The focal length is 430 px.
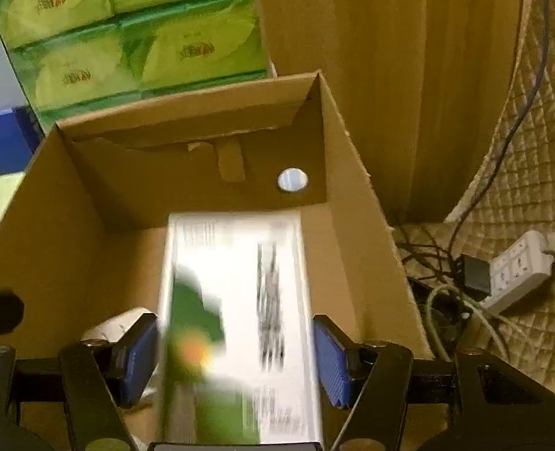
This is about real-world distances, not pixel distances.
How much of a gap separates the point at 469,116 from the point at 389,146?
17.8 cm

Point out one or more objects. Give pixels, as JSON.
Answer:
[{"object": "green-and-white carton", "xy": [235, 317]}]

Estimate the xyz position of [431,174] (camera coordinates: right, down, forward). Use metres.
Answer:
(0.323, -0.104, 0.870)

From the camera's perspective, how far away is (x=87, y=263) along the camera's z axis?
338 millimetres

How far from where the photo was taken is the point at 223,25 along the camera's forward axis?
37.8cm

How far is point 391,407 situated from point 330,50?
66.2 cm

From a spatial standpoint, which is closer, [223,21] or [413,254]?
[223,21]

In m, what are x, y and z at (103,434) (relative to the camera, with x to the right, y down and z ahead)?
(-0.027, 0.033, 0.059)

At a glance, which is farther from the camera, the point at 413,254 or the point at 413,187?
the point at 413,187

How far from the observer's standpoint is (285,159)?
35.5 cm

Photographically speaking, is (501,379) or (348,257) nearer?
(501,379)

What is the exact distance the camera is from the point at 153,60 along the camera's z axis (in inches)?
15.69

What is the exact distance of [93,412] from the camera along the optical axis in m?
0.065

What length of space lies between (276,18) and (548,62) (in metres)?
0.420

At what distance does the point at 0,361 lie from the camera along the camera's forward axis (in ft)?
0.241

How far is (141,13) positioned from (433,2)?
0.483 meters

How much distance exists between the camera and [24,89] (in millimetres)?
420

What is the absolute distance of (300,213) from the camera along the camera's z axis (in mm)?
390
